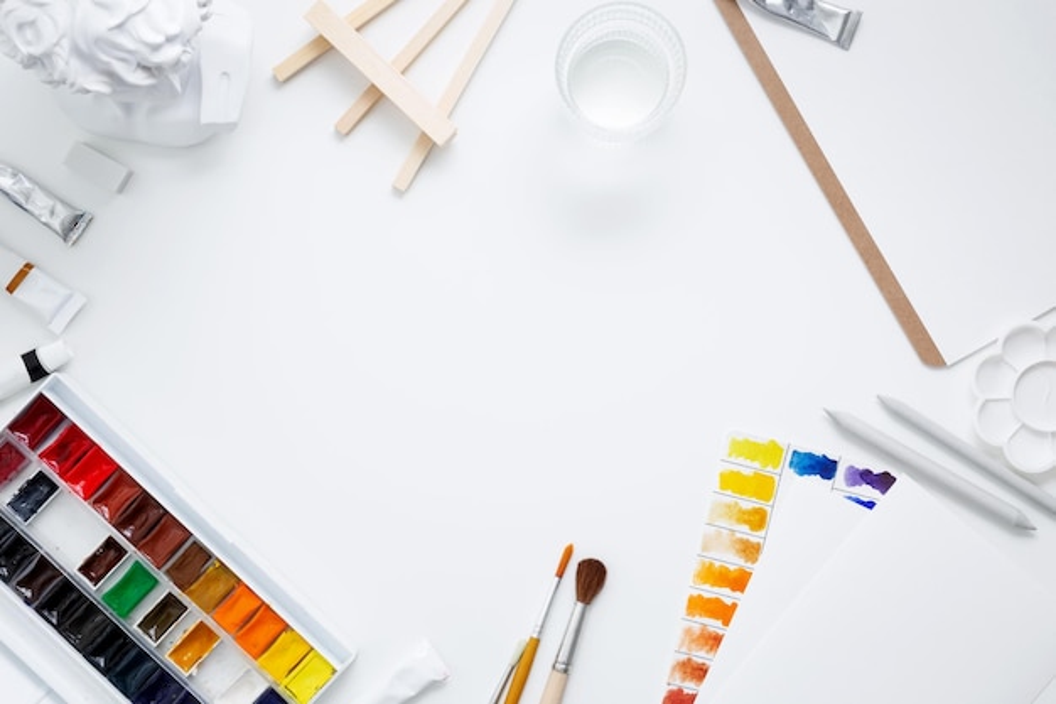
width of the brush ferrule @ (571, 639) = 10 mm
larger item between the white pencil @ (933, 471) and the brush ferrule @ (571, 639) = The white pencil
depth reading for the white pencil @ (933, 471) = 1086 mm
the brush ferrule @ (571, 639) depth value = 1086 mm
